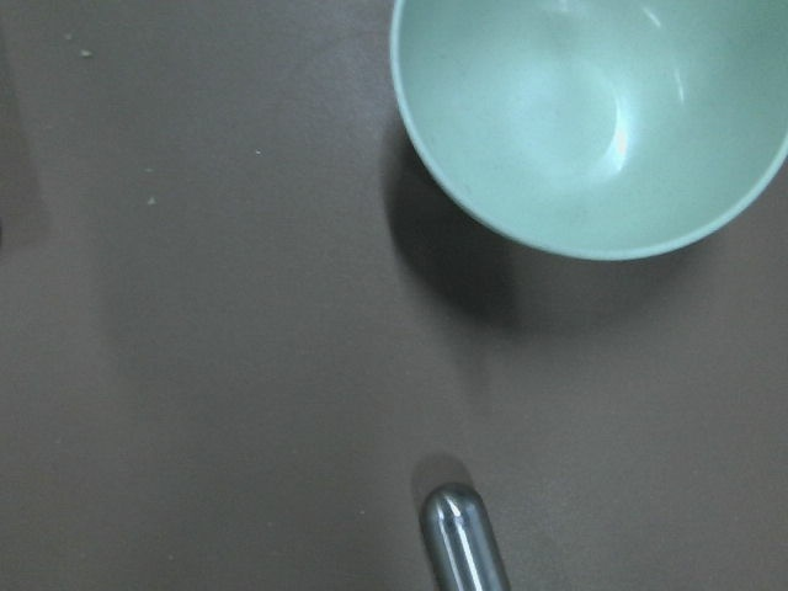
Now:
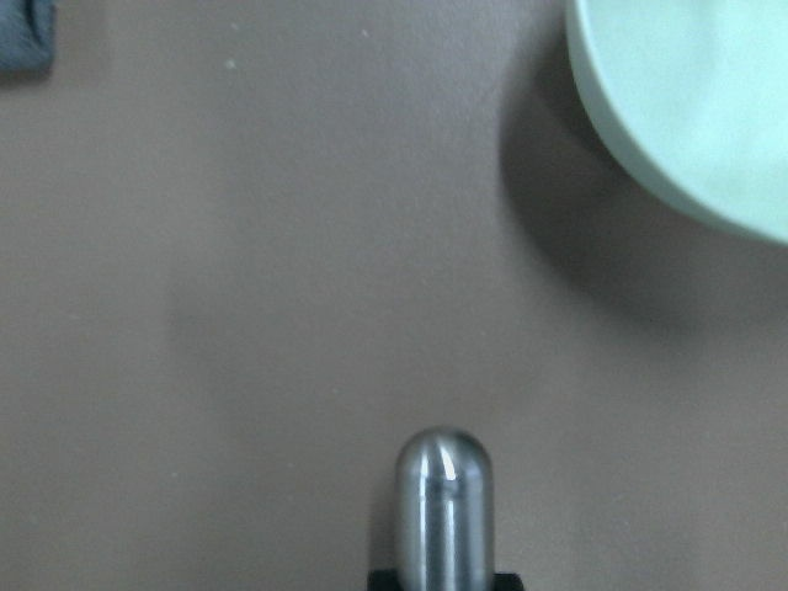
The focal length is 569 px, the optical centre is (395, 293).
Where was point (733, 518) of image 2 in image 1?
[649, 478]
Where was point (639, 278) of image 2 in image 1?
[525, 300]
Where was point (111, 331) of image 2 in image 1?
[96, 447]
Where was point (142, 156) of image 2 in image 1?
[93, 293]
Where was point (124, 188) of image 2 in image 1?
[83, 323]
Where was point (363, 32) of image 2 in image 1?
[257, 151]
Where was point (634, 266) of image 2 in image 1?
[519, 291]
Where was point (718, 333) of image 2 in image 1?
[599, 329]
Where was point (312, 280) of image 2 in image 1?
[258, 363]
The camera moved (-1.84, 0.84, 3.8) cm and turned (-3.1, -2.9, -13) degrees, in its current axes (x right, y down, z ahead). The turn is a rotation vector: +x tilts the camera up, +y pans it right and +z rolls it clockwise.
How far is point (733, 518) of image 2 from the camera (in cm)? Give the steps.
Same point in image 1: (649, 478)
Lens distortion: small
With the camera's turn undone = (649, 478) rotated by (3.1, 2.9, 13) degrees = (634, 504)
Parallax in x = 634 - 733 = -99 px
Pixels from centre = 634 - 395 = 239 px
Depth = (focal length * move right - pixels from centre * move ahead) / parallax = (569 * (-1.84) - 239 * 3.8) / (-99) = (-1046.96 - 908.2) / (-99) = -1955.16 / (-99) = 19.7 cm
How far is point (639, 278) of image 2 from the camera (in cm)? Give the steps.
Same point in image 1: (525, 300)
Lens distortion: small
With the camera's turn undone = (525, 300) rotated by (3.1, 2.9, 13) degrees = (554, 302)
Parallax in x = 554 - 639 = -85 px
Pixels from centre = 554 - 395 = 159 px
Depth = (focal length * move right - pixels from centre * move ahead) / parallax = (569 * (-1.84) - 159 * 3.8) / (-85) = (-1046.96 - 604.2) / (-85) = -1651.16 / (-85) = 19.4 cm
